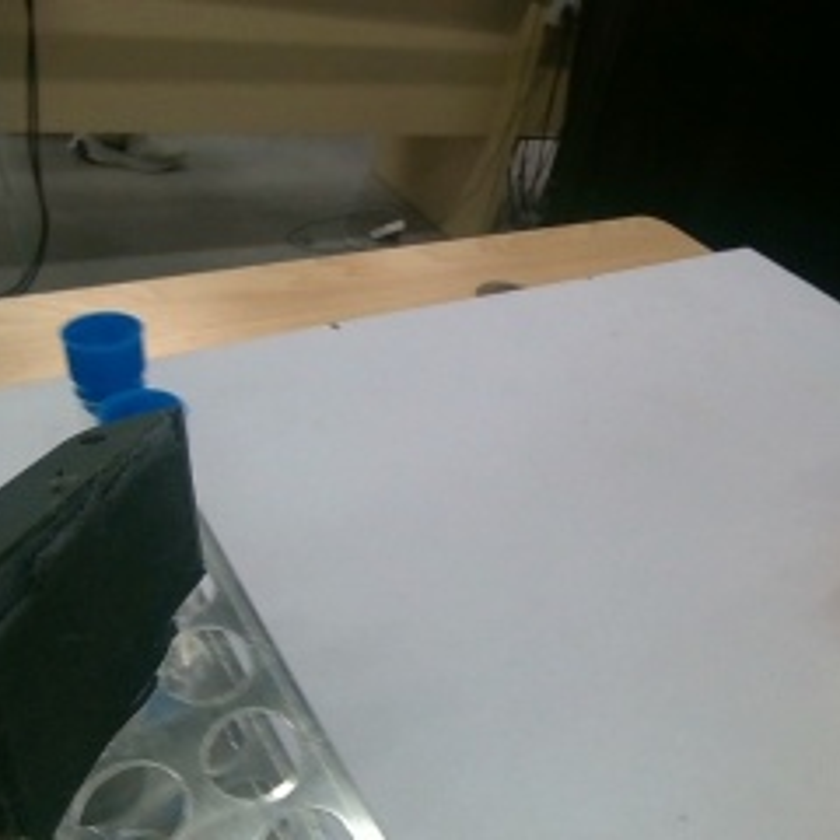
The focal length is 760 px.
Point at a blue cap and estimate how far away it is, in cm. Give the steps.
Position in the image: (99, 334)
Endpoints: (68, 365), (143, 349)
Apparent size = sqrt((143 - 68)**2 + (365 - 349)**2) = 77 px
Actual size ~ 1.5 cm
Distance = focal length * actual size / apparent size = 760 * 1.5 / 77 = 14.8 cm
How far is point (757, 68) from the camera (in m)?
1.284
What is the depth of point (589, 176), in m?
1.481
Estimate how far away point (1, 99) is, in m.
1.244
